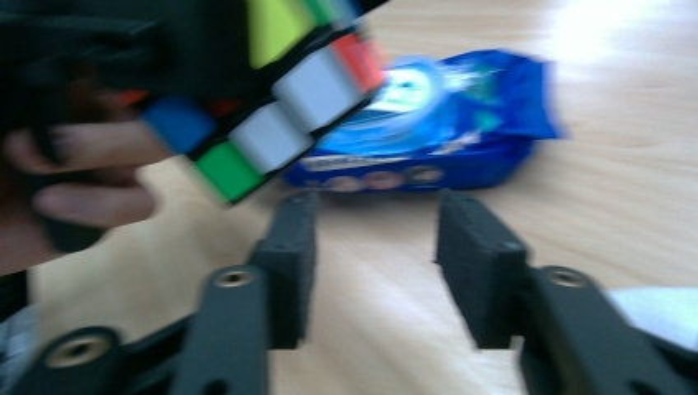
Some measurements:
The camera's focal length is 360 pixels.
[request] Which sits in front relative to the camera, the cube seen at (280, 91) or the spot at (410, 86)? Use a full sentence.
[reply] The cube seen at (280, 91) and the spot at (410, 86) differ in depth, and the closer of them is the cube seen at (280, 91).
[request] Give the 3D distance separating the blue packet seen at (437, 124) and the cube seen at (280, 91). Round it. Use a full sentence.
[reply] The vector from the blue packet seen at (437, 124) to the cube seen at (280, 91) has a length of 15 cm.
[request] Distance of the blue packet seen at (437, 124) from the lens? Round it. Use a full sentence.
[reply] The estimated depth of the blue packet seen at (437, 124) from the camera is 22 cm.
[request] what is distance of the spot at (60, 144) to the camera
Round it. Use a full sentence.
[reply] The distance from the camera to the spot at (60, 144) is 12 cm.
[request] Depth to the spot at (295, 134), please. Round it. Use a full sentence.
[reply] The spot at (295, 134) appears at a camera distance of 9 cm.
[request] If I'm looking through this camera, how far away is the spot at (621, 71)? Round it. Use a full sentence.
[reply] The depth of the spot at (621, 71) is 27 cm.
